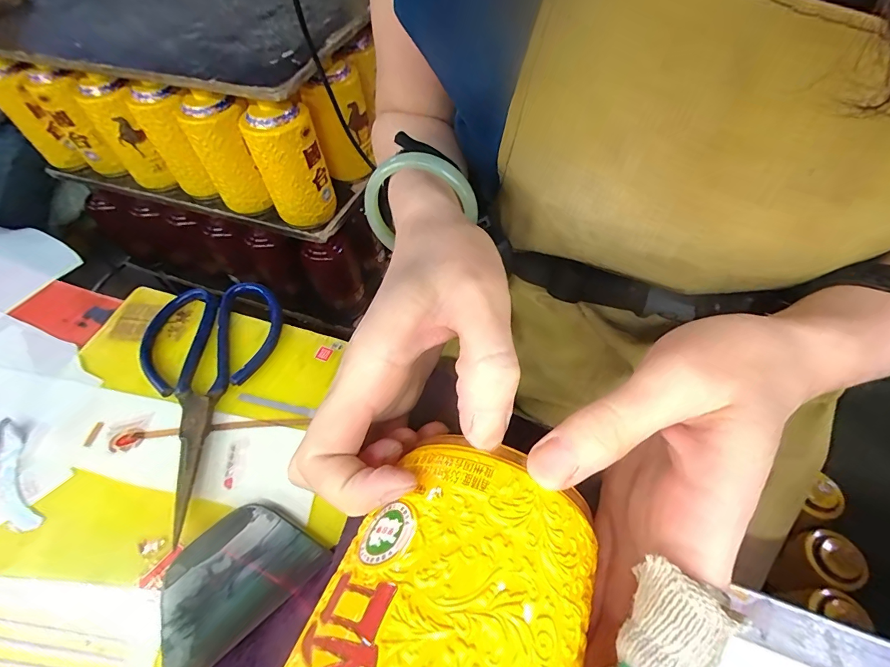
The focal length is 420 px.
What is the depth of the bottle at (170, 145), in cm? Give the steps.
Opposite edges: (149, 82), (193, 198)
Physical span: about 18.5 cm
Span in the image = sqrt((193 - 149)^2 + (198 - 82)^2) = 124 px
Distance from the camera = focal length * physical span / span in the image = 420 * 18.5 / 124 = 62.7 cm
